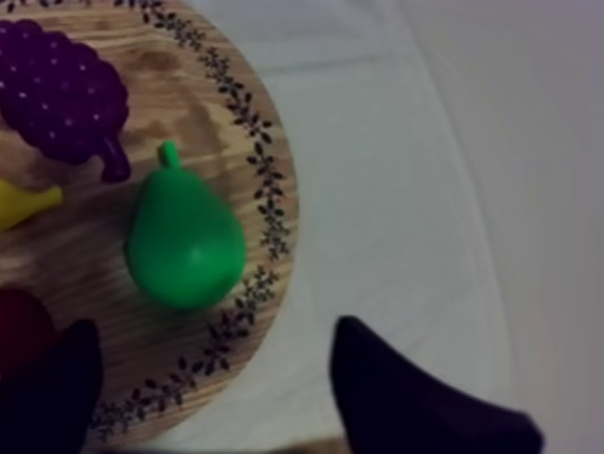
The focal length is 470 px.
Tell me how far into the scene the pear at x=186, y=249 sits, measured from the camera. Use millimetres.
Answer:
About 226 mm.
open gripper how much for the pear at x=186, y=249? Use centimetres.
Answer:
Best guess: 6.1 cm.
